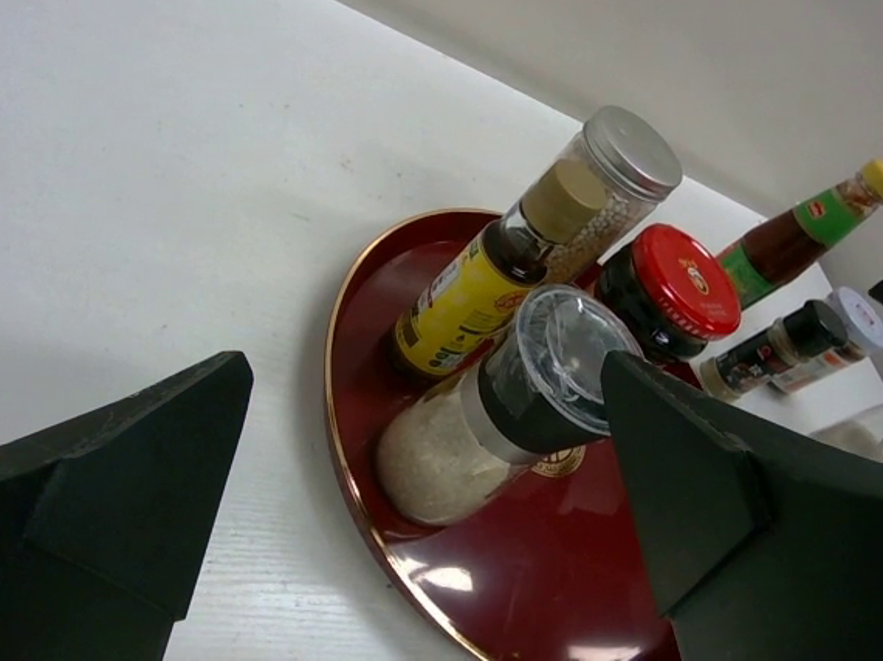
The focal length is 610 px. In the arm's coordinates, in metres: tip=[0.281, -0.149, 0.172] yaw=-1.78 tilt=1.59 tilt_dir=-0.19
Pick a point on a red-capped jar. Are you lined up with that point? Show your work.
Red-capped jar: at (669, 288)
Going straight down, the gripper lands at: (236, 549)
Gap right in the image ≈ 0.136 m
Gap up in the image ≈ 0.099 m
Image right, in the arm's axes = (cos(yaw), sin(yaw)) = (cos(-1.78), sin(-1.78)) = (-0.208, -0.978)
Image up, in the arm's axes = (-sin(yaw), cos(yaw)) = (0.978, -0.208)
Move = gap right × image right + gap up × image up = 0.136 × (-0.208, -0.978) + 0.099 × (0.978, -0.208) = (0.069, -0.154) m
Goal = tip + move = (0.281, -0.149) + (0.069, -0.154) = (0.350, -0.303) m
Distance to move = √(0.069² + (-0.154)²) = 0.169 m
Lined up (within 0.02 m)? 0.169 ≥ 0.02, so no
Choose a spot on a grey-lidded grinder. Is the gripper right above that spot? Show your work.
Grey-lidded grinder: at (493, 410)
Going straight down, the gripper lands at: (236, 549)
Gap right in the image ≈ 0.061 m
Gap up in the image ≈ 0.033 m
Image right, in the arm's axes = (cos(yaw), sin(yaw)) = (cos(-1.78), sin(-1.78)) = (-0.208, -0.978)
Image up, in the arm's axes = (-sin(yaw), cos(yaw)) = (0.978, -0.208)
Move = gap right × image right + gap up × image up = 0.061 × (-0.208, -0.978) + 0.033 × (0.978, -0.208) = (0.020, -0.067) m
Goal = tip + move = (0.281, -0.149) + (0.020, -0.067) = (0.301, -0.216) m
Distance to move = √(0.020² + (-0.067)²) = 0.070 m
Lined up (within 0.02 m)? 0.070 ≥ 0.02, so no
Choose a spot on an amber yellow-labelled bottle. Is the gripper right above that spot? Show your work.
Amber yellow-labelled bottle: at (470, 291)
Going straight down, the gripper lands at: (236, 549)
Gap right in the image ≈ 0.061 m
Gap up in the image ≈ 0.104 m
Image right, in the arm's axes = (cos(yaw), sin(yaw)) = (cos(-1.78), sin(-1.78)) = (-0.208, -0.978)
Image up, in the arm's axes = (-sin(yaw), cos(yaw)) = (0.978, -0.208)
Move = gap right × image right + gap up × image up = 0.061 × (-0.208, -0.978) + 0.104 × (0.978, -0.208) = (0.089, -0.081) m
Goal = tip + move = (0.281, -0.149) + (0.089, -0.081) = (0.370, -0.230) m
Distance to move = √(0.089² + (-0.081)²) = 0.120 m
Lined up (within 0.02 m)? 0.120 ≥ 0.02, so no
